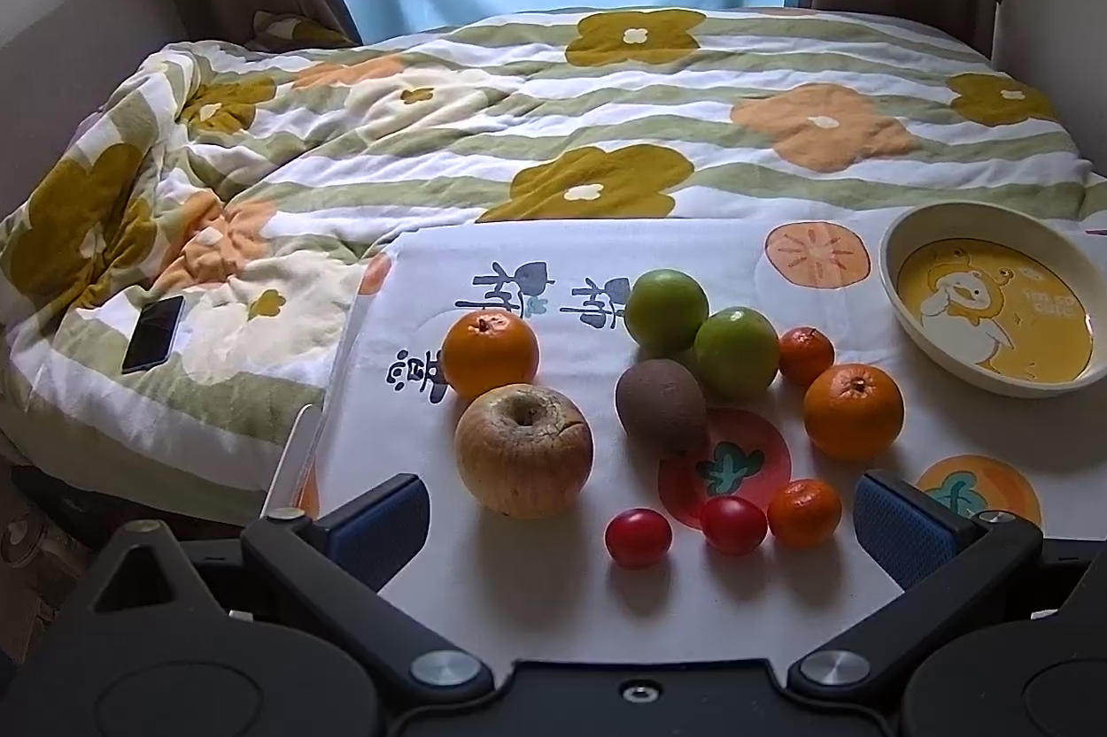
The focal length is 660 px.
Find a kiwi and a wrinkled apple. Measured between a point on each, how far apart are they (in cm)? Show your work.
Kiwi: at (661, 406), depth ≈ 36.4 cm
Wrinkled apple: at (524, 450), depth ≈ 31.2 cm
Difference in the image plane ≈ 7.0 cm
Depth difference = 36.4 − 31.2 = 5.2 cm
Straight-line distance = √(difference in the image plane² + depth difference²) = √(7.0² + 5.2²) = 8.7 cm
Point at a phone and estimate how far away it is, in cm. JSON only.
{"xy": [154, 333], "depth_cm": 72.3}
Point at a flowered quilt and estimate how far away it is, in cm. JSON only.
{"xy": [564, 141], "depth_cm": 99.6}
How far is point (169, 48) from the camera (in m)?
0.997
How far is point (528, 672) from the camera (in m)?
0.062
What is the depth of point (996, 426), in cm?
37.6
